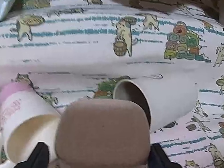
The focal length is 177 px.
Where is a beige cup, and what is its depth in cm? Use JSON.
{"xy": [102, 137], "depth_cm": 11.3}
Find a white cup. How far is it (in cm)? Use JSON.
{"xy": [158, 105], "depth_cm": 20.0}
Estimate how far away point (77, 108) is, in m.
0.133
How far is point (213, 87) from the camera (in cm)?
31.7
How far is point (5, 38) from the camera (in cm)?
20.0
